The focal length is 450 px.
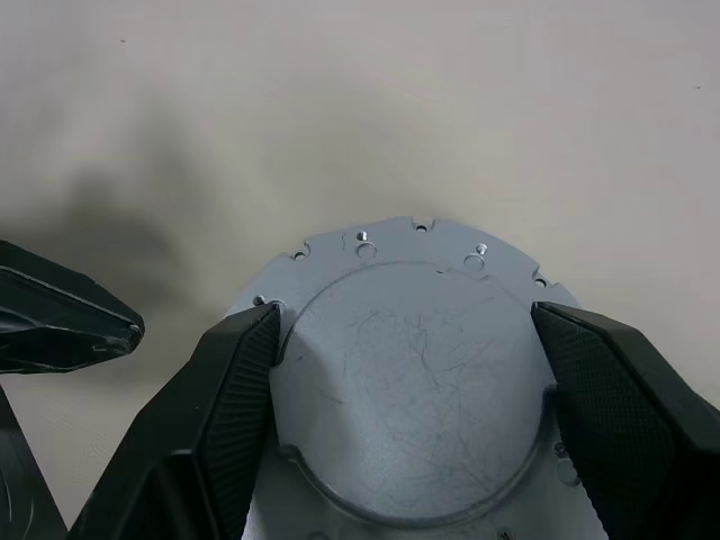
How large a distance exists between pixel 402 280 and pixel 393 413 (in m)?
0.03

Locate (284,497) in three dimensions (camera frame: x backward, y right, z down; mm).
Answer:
(-79, -12, 40)

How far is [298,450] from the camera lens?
0.08 m

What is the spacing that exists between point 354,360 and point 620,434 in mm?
46

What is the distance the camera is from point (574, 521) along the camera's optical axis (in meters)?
0.08

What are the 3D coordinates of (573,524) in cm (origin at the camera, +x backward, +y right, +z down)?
(-7.8, 3.9, 4.5)

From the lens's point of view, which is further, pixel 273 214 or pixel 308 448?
pixel 273 214

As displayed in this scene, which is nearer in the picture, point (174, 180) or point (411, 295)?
point (411, 295)

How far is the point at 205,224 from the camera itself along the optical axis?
156mm

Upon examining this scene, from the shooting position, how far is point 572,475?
8.1 cm

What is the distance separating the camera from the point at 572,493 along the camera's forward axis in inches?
3.13

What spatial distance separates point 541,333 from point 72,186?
0.17 metres

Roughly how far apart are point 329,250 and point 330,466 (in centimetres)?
4.7

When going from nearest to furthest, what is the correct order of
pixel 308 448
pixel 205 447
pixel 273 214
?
pixel 205 447, pixel 308 448, pixel 273 214

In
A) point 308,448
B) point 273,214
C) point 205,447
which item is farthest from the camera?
point 273,214

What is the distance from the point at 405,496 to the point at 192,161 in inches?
5.56

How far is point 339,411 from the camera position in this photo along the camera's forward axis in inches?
3.31

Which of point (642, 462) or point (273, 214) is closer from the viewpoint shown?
point (642, 462)

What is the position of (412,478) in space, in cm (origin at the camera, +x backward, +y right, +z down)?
(-7.8, 1.0, 3.7)

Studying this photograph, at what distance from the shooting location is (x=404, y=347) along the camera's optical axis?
8.9cm

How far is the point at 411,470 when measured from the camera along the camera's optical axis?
0.08 metres

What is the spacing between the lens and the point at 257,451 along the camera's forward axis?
0.256ft
